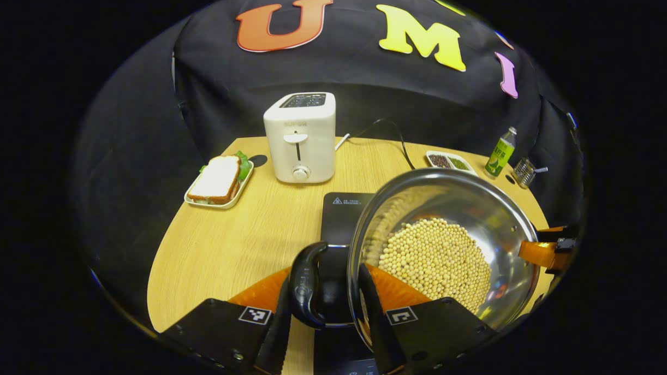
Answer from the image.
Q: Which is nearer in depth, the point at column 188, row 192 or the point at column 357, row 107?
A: point at column 188, row 192
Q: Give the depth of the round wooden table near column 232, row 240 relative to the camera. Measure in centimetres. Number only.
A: 23.3
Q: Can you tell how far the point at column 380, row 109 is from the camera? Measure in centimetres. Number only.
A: 48.9
